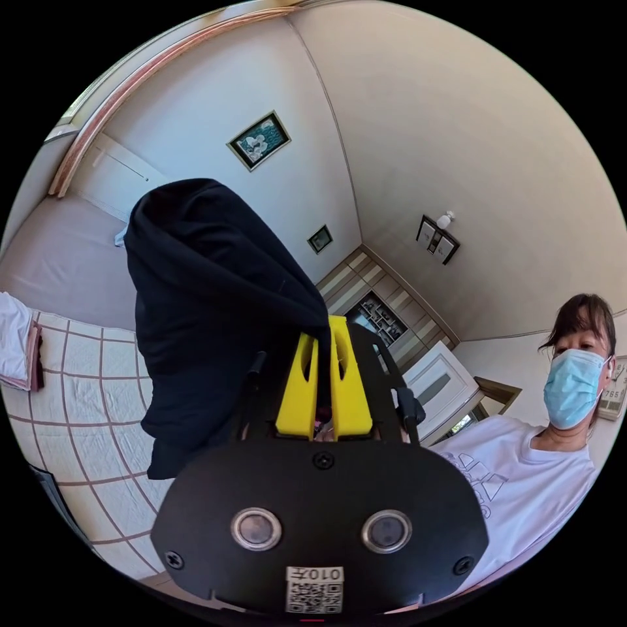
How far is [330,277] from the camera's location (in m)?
5.059

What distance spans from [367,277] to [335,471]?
16.807ft

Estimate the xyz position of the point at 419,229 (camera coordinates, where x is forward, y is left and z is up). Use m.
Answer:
(2.367, -1.603, 1.389)

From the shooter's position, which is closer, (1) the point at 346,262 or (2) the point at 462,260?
(2) the point at 462,260

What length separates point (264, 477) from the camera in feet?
0.136

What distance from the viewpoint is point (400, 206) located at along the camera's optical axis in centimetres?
237.1

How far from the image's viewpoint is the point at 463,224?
1617mm

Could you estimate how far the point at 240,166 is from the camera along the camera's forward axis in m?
1.561

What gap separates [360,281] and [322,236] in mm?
1814

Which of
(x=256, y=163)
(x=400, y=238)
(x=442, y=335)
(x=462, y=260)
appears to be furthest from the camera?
(x=442, y=335)

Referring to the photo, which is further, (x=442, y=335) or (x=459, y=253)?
(x=442, y=335)

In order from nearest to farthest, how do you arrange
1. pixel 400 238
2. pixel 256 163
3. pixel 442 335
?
pixel 256 163
pixel 400 238
pixel 442 335

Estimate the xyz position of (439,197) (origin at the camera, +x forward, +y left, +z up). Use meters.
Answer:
(1.615, -1.503, 1.476)

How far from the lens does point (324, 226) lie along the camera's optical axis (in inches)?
133.65

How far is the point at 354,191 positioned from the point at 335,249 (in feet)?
5.014

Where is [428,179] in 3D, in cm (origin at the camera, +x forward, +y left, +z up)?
(151.5, -132.2, 164.0)

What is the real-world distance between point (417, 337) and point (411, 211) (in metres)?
3.190

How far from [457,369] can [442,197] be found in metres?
2.482

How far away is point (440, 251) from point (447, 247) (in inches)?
7.87

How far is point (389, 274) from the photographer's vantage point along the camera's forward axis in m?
4.703

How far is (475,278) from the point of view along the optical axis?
2.079m

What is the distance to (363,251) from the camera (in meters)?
4.838

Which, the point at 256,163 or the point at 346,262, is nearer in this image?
the point at 256,163
